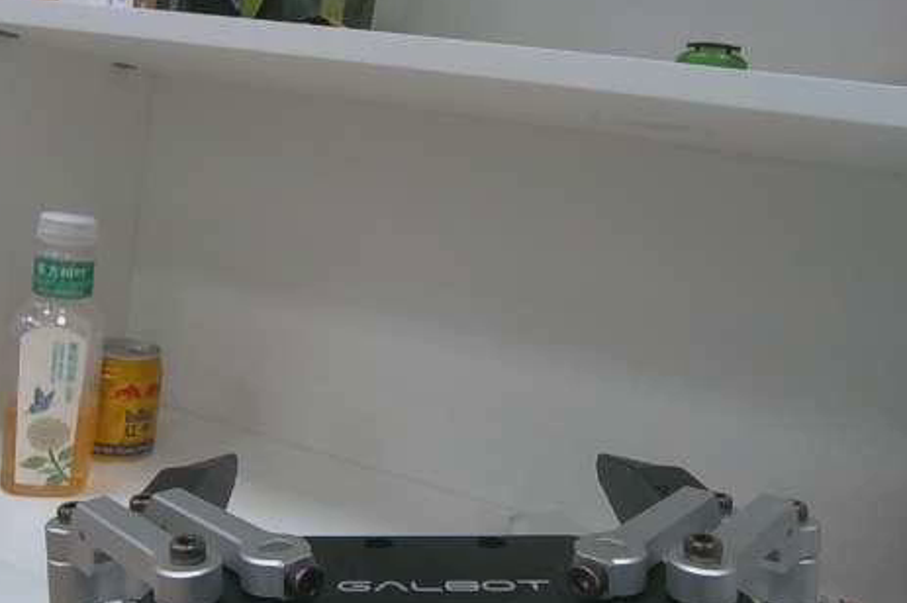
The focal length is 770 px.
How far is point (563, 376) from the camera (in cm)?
64.0
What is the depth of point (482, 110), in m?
0.584
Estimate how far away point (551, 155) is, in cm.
62.7
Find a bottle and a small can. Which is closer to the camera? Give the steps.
Bottle: pixel (51, 410), depth ≈ 54.0 cm
Small can: pixel (130, 361), depth ≈ 61.9 cm
Comparison: 54.0 < 61.9
Answer: bottle
